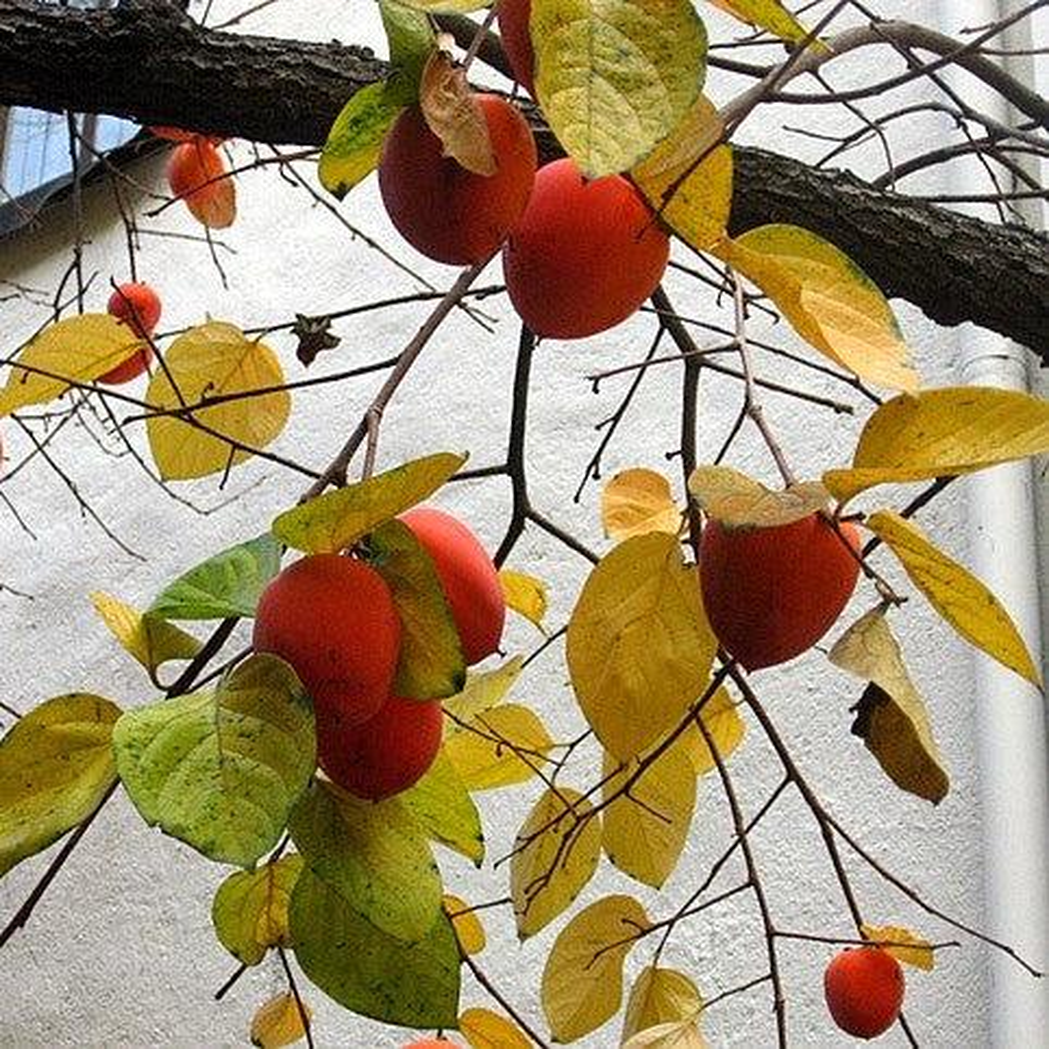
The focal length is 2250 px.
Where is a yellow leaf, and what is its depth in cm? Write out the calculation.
Pixel: (638, 643)
Opposite edges: (623, 760), (651, 534)
Span in the image = √((651 - 623)² + (760 - 534)²) = 228 px
True span ≈ 9.5 cm
Depth = focal length · true span / span in the image = 2250 · 9.5 / 228 = 93.8 cm
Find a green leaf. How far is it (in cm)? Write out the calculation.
Pixel: (223, 760)
Opposite edges: (144, 819), (307, 697)
Span in the image = √((307 - 144)² + (819 - 697)²) = 204 px
True span ≈ 7.7 cm
Depth = focal length · true span / span in the image = 2250 · 7.7 / 204 = 84.9 cm
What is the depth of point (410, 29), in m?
0.898
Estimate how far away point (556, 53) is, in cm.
77.0
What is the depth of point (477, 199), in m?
0.873
